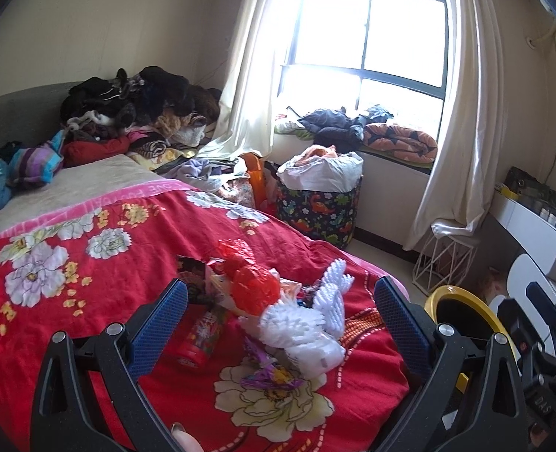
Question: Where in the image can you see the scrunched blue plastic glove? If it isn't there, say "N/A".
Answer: N/A

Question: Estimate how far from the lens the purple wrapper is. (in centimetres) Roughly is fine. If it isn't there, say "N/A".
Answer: 20 centimetres

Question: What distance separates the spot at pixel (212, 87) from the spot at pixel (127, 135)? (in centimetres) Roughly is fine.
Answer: 103 centimetres

